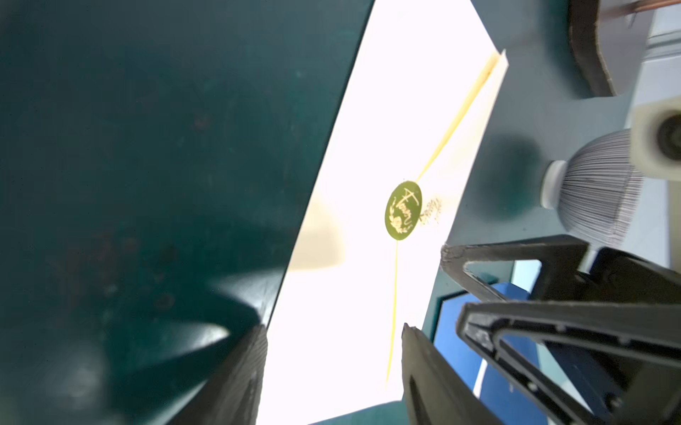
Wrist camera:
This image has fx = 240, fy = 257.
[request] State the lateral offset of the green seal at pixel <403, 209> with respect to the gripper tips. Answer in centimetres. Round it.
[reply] right 4
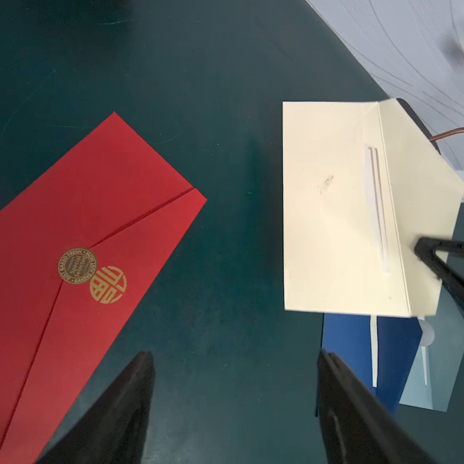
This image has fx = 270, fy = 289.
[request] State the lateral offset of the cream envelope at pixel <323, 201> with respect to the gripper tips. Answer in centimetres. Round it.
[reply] right 8
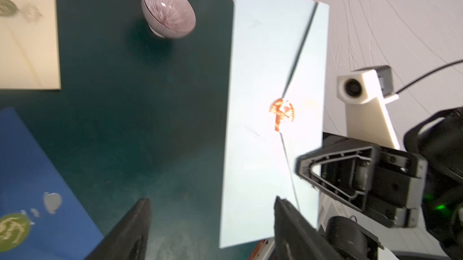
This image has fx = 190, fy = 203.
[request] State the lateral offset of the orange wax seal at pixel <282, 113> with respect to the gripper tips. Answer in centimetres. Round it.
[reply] right 6
